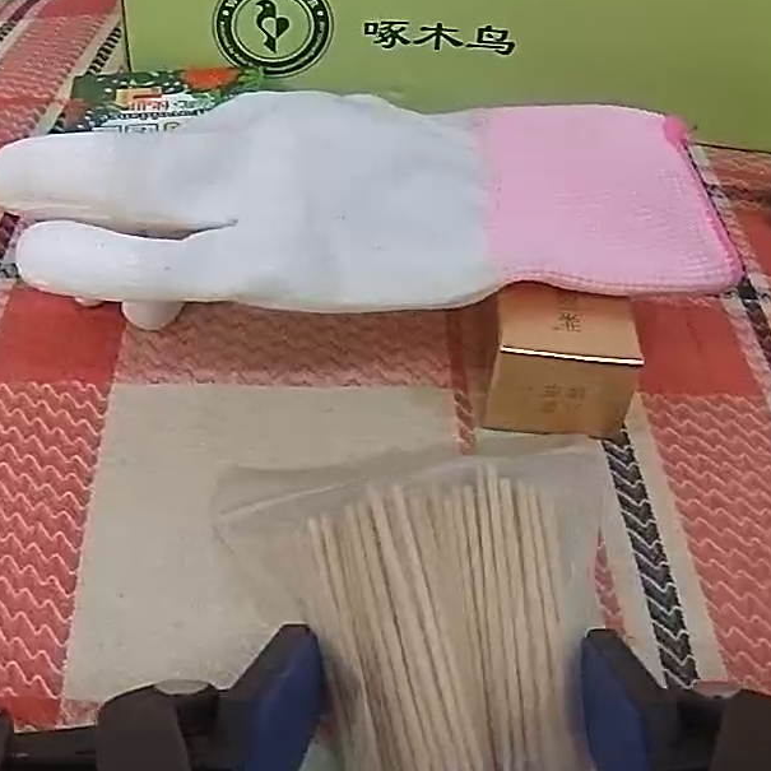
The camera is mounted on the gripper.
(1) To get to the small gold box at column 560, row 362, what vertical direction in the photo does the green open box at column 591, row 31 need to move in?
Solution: Down
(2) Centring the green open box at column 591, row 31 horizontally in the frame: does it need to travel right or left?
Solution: Left
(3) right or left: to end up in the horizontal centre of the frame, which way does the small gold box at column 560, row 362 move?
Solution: Left
